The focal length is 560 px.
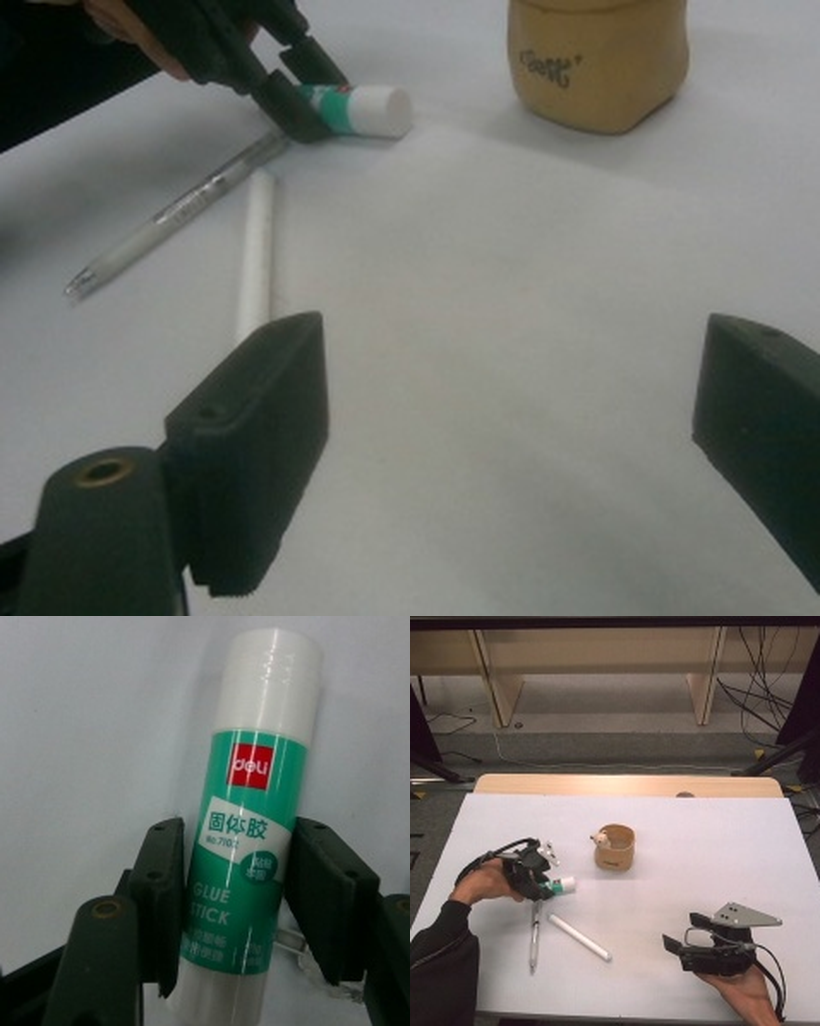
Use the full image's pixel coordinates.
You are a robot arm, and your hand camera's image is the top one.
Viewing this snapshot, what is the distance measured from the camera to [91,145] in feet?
1.375

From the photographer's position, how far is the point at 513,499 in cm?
15.5

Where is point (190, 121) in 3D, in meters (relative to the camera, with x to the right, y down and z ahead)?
(-0.150, -0.129, 0.399)

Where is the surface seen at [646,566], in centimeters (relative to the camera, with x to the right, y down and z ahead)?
(5.9, 6.4, 13.4)

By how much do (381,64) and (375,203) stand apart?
0.158 metres

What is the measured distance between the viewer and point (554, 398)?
0.173 metres

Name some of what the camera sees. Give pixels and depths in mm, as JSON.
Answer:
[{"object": "glue stick", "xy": [359, 111], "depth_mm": 300}, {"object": "cup", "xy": [598, 59], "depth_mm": 229}, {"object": "marker", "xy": [257, 257], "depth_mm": 258}, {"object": "pen", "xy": [173, 214], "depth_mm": 306}]

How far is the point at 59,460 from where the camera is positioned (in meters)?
0.218

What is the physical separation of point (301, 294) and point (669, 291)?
0.148 m

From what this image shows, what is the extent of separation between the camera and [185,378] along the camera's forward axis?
22.8 centimetres

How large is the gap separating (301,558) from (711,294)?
155mm

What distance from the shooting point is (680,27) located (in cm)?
23.2

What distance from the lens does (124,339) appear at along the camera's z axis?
257 millimetres

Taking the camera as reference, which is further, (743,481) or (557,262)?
(557,262)

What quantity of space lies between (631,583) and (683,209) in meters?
0.143

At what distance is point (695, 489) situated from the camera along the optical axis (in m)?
0.141

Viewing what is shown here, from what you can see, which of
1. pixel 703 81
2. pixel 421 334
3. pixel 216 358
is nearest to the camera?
pixel 421 334

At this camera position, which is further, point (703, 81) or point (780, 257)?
point (703, 81)
